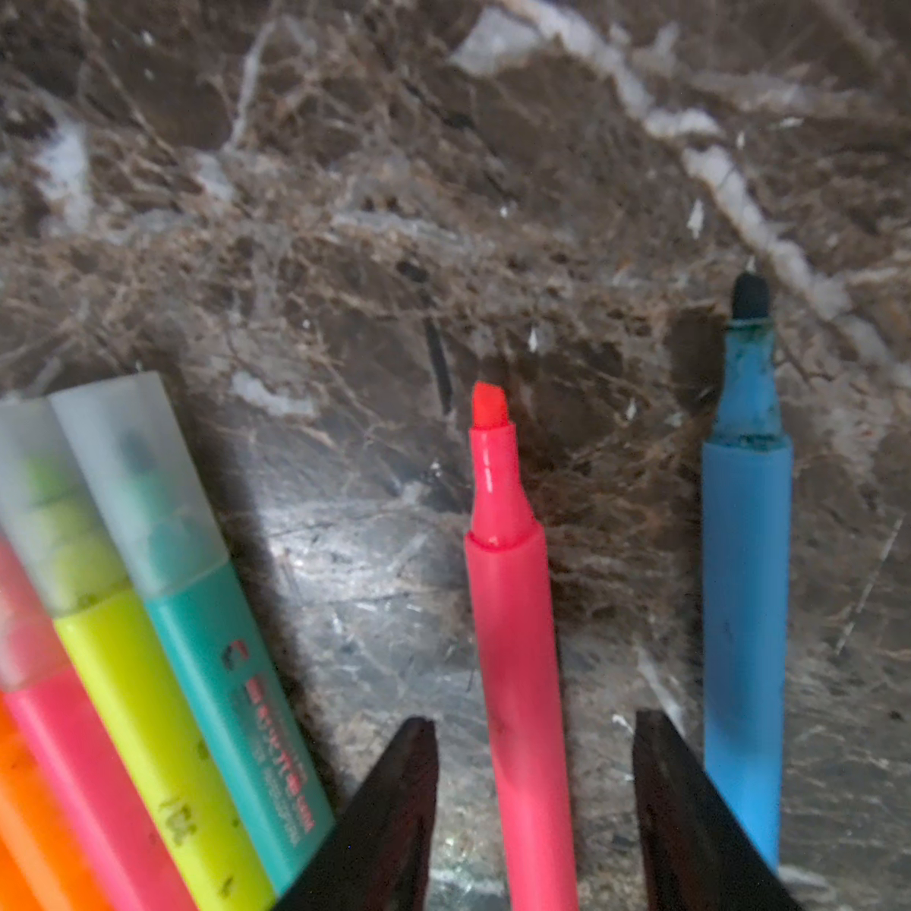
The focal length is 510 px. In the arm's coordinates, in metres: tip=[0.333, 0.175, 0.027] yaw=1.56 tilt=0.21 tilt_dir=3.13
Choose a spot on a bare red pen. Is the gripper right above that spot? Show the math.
Bare red pen: at (514, 630)
Spot straight below the gripper: (536, 739)
Offset right in the image ≈ -0.004 m
Offset up in the image ≈ 0.022 m
Image right, in the arm's axes = (cos(yaw), sin(yaw)) = (cos(1.56), sin(1.56)) = (0.011, 1.000)
Image up, in the arm's axes = (-sin(yaw), cos(yaw)) = (-1.000, 0.011)
Move = offset right · image right + offset up · image up = -0.004 · (0.011, 1.000) + 0.022 · (-1.000, 0.011) = (-0.022, -0.004) m
New position = tip + move = (0.333, 0.175) + (-0.022, -0.004) = (0.311, 0.171) m
Distance to move = √((-0.022)² + (-0.004)²) = 0.022 m
Lined up (within 0.02 m)? 0.022 ≥ 0.02, so no
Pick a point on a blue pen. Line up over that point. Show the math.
Blue pen: at (746, 591)
Spot straight below the gripper: (536, 739)
Offset right in the image ≈ 0.037 m
Offset up in the image ≈ 0.028 m
Image right, in the arm's axes = (cos(yaw), sin(yaw)) = (cos(1.56), sin(1.56)) = (0.011, 1.000)
Image up, in the arm's axes = (-sin(yaw), cos(yaw)) = (-1.000, 0.011)
Move = offset right · image right + offset up · image up = 0.037 · (0.011, 1.000) + 0.028 · (-1.000, 0.011) = (-0.028, 0.037) m
New position = tip + move = (0.333, 0.175) + (-0.028, 0.037) = (0.305, 0.212) m
Distance to move = √((-0.028)² + 0.037²) = 0.046 m
Lined up before moving (within 0.02 m)? 0.046 ≥ 0.02, so no
